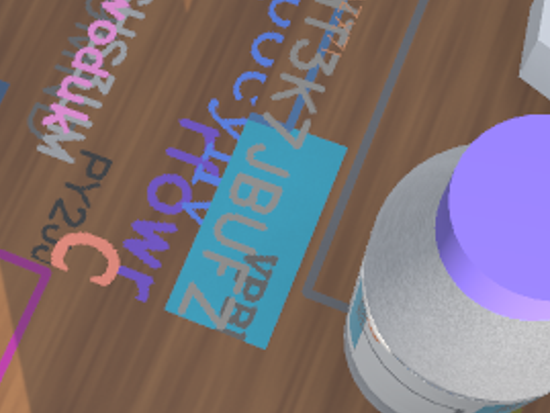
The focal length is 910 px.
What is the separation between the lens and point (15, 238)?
0.248 m

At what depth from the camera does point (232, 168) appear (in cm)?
25.4

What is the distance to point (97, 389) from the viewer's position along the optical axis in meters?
0.234

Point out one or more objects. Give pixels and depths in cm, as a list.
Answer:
- bottle [497,272]: 13.7 cm

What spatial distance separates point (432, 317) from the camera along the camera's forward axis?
15.7 centimetres

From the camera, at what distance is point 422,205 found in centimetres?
16.1

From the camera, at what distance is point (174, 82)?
264 mm

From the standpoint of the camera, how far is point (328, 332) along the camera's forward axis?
0.783 ft

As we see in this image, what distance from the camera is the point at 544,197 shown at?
141 millimetres
